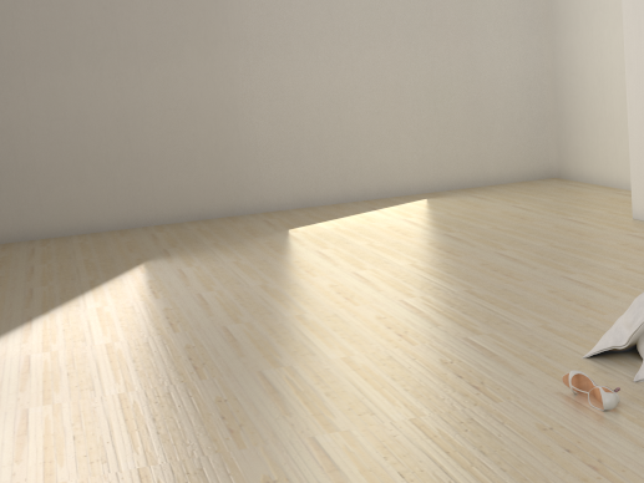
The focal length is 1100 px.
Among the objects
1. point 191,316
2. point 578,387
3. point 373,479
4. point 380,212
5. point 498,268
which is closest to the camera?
point 373,479

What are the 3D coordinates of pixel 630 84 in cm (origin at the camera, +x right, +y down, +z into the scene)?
(205, -104, 719)

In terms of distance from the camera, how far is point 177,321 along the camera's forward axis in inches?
219

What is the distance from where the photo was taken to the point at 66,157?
357 inches

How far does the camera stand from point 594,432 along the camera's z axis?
134 inches

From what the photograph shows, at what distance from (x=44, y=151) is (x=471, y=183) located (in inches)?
146

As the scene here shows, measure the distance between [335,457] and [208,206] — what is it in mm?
6115

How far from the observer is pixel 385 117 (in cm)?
966

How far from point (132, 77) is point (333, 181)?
1.90 meters

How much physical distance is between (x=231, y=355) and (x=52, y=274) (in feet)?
9.44

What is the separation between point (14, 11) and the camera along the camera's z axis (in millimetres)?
8813

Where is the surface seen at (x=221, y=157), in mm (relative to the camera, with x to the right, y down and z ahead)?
(-844, -708, 9357)

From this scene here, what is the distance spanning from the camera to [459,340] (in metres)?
4.67

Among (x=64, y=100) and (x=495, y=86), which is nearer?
(x=64, y=100)

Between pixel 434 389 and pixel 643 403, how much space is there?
0.77m

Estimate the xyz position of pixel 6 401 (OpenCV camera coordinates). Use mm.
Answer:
(-1231, 627, 4431)

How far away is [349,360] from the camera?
14.9 ft

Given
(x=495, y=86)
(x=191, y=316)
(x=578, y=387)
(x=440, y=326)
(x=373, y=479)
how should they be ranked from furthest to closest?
1. (x=495, y=86)
2. (x=191, y=316)
3. (x=440, y=326)
4. (x=578, y=387)
5. (x=373, y=479)

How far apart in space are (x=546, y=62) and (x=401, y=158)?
1.63 m

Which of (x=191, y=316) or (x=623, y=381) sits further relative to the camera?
(x=191, y=316)

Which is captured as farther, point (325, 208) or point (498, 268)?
point (325, 208)

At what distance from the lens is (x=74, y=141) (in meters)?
9.05

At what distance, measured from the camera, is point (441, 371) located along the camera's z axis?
4.24m
